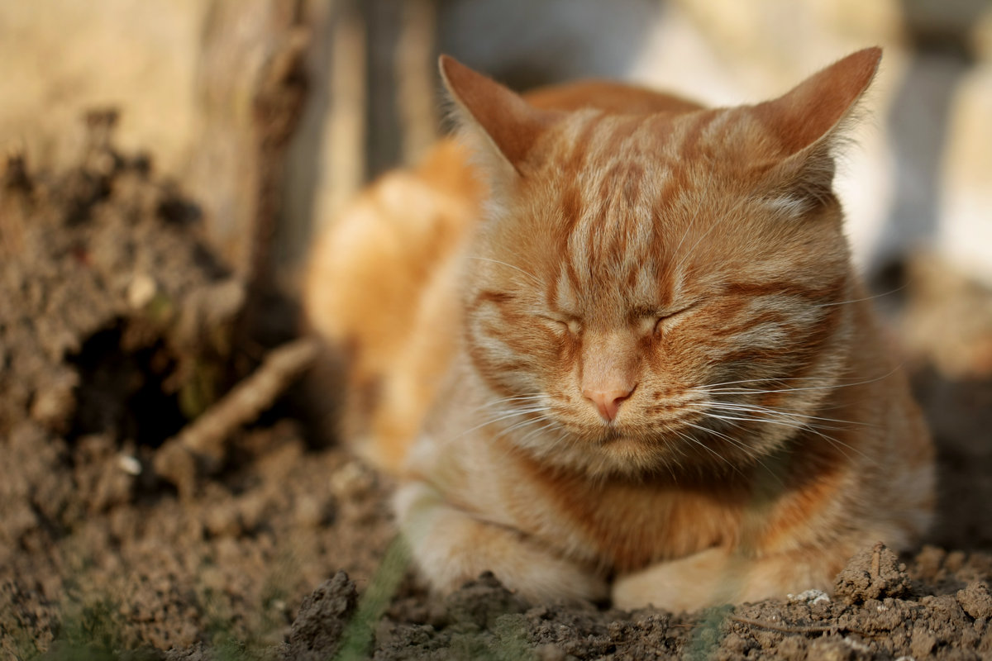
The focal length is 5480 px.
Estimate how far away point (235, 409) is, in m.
1.808
